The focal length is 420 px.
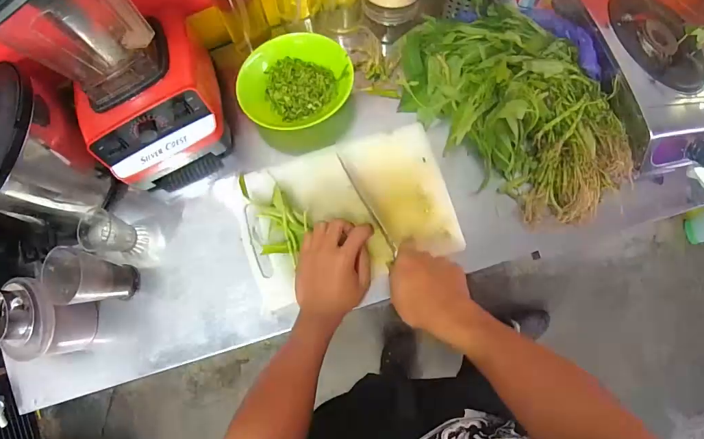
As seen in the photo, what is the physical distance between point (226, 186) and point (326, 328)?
0.283 meters

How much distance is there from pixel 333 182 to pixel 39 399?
683 mm

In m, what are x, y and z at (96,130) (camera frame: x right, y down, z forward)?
(-0.340, -0.135, 0.486)

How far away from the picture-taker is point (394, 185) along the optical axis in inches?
24.40

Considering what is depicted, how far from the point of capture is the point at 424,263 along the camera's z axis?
491mm

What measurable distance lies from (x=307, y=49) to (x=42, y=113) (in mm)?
420

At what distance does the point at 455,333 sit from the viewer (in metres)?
0.423

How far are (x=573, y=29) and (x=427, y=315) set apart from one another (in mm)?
544

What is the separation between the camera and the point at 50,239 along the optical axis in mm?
541

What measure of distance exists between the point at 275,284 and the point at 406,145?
0.282 metres

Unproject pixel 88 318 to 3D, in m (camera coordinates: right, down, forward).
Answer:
(-0.422, 0.138, 0.561)

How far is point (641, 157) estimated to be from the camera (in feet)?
1.804

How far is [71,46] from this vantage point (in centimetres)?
40.1

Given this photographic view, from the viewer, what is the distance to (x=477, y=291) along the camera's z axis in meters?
1.383

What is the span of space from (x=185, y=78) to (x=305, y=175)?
227mm

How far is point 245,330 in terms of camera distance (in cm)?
57.8

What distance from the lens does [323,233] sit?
1.838 feet

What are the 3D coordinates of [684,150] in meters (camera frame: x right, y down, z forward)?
(0.550, -0.148, 0.540)
